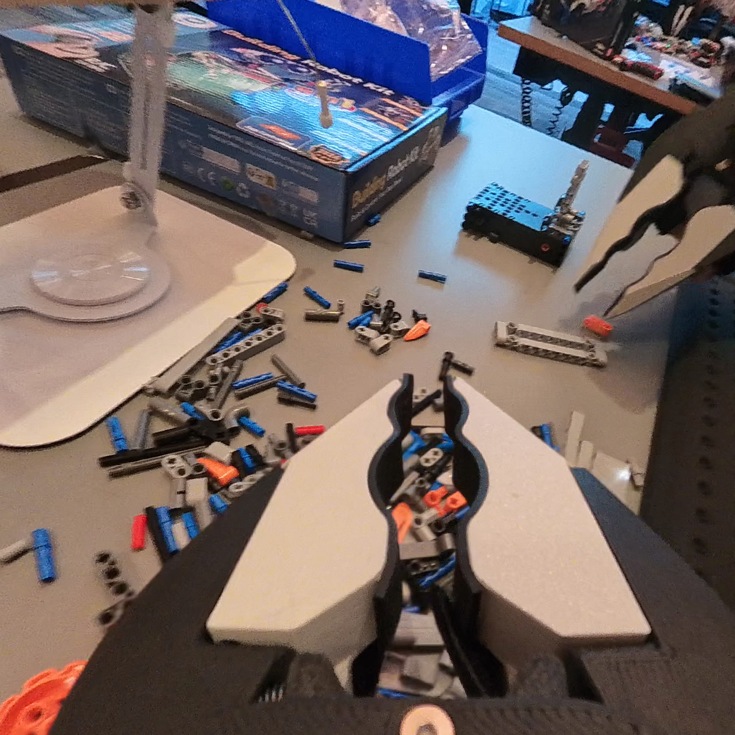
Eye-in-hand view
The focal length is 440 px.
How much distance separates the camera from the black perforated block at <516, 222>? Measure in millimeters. 426 mm
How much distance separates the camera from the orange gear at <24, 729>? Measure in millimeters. 147 mm
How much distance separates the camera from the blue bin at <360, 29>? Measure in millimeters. 512 mm
